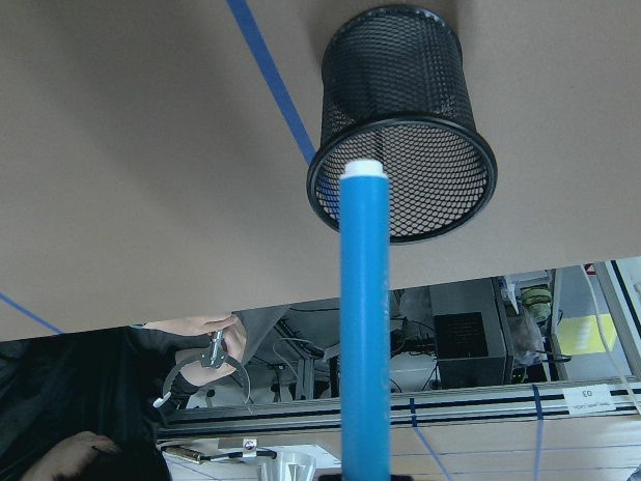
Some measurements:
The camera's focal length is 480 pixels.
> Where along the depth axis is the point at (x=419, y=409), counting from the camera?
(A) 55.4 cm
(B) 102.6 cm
(B) 102.6 cm
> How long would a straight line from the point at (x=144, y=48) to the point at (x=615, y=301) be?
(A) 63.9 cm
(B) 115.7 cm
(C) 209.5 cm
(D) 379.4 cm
(B) 115.7 cm
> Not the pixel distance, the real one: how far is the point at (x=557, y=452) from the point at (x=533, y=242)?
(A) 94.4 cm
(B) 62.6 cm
(A) 94.4 cm
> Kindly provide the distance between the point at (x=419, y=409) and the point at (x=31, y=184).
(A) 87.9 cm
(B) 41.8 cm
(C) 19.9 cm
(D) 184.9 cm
(A) 87.9 cm
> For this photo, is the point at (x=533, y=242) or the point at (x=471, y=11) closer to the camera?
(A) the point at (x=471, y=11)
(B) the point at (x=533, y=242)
(A) the point at (x=471, y=11)
